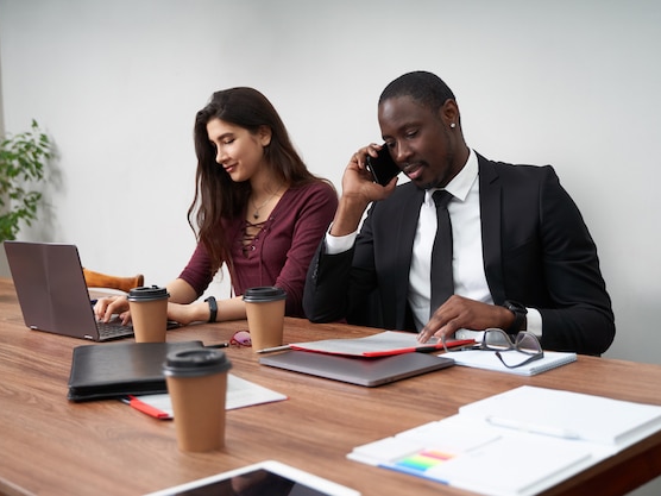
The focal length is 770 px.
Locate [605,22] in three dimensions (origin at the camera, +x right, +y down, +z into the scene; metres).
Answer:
(0.86, -0.70, 2.42)

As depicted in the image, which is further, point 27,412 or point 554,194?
point 554,194

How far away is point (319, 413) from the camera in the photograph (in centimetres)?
112

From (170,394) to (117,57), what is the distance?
12.8ft

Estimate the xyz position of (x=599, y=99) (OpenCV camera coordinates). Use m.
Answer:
(0.85, -0.47, 2.45)

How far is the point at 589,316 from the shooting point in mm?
1824

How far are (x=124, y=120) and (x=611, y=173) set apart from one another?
299cm

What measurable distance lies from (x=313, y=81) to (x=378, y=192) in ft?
4.85

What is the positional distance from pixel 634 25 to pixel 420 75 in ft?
2.52

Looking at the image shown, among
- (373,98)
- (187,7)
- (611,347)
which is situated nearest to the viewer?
(611,347)

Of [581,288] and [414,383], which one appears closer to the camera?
[414,383]

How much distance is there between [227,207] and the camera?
2.57 metres

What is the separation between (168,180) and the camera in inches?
167

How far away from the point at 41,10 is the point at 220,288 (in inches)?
99.0

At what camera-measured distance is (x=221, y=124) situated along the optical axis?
8.12 feet

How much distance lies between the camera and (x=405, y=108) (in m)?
2.01

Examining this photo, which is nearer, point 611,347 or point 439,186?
point 439,186

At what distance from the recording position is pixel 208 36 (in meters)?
3.91

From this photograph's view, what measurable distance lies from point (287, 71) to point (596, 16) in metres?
1.52

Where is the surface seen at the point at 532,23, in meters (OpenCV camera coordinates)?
(0.68, -0.75, 2.60)

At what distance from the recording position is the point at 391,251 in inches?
84.8

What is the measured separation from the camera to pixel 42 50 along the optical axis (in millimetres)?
5142

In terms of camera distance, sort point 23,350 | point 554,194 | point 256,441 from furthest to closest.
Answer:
1. point 554,194
2. point 23,350
3. point 256,441
